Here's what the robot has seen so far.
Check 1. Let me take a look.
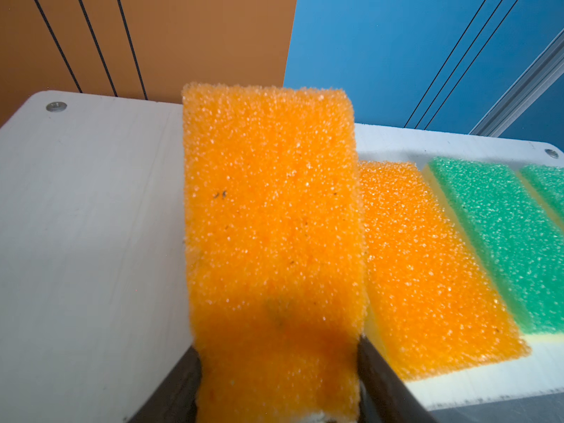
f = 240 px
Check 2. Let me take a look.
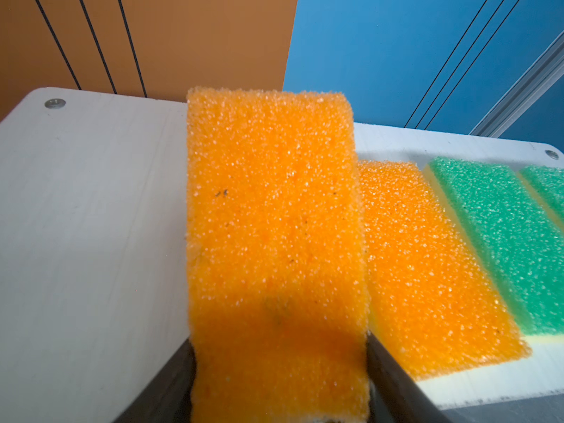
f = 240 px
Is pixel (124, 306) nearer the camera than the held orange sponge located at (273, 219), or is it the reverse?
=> held orange sponge located at (273, 219)
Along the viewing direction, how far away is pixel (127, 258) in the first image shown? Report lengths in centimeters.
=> 12.0
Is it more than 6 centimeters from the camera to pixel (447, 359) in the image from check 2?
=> yes
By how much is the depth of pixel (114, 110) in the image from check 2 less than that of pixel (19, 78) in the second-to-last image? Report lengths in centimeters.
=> 9.6
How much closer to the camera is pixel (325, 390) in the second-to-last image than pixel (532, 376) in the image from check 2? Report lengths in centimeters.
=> 3.8
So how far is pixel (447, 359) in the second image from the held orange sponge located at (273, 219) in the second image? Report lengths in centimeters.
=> 9.1
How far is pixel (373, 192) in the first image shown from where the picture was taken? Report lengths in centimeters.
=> 14.5
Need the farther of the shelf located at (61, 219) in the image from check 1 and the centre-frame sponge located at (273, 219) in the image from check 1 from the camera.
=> shelf
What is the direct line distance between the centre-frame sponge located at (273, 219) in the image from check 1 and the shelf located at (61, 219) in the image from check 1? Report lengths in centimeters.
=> 12.0
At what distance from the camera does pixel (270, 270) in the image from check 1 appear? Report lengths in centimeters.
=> 8.4
